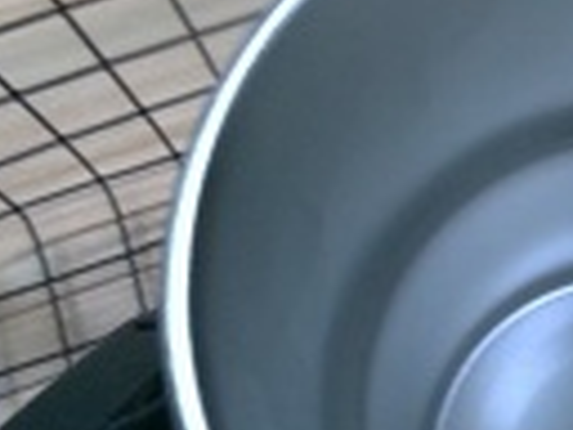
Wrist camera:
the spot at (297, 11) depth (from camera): 81 millimetres
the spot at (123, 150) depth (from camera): 183 millimetres
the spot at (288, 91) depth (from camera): 84 millimetres
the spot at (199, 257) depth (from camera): 73 millimetres
